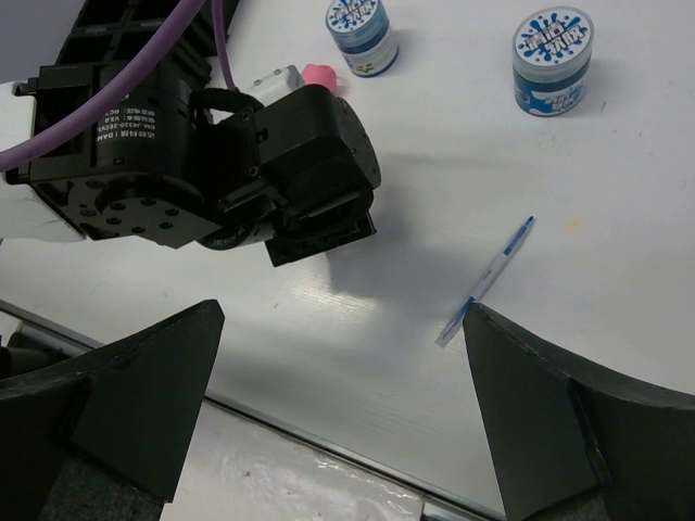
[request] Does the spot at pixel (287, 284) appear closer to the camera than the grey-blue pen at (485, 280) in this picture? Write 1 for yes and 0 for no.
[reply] 0
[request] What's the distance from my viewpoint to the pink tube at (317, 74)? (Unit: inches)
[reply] around 19 in
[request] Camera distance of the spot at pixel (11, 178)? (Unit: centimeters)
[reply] around 18 cm
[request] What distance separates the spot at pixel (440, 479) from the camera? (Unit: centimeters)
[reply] around 36 cm
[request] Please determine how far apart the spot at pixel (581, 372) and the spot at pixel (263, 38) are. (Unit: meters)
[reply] around 0.64 m
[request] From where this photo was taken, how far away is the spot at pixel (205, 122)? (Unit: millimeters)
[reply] around 238 mm
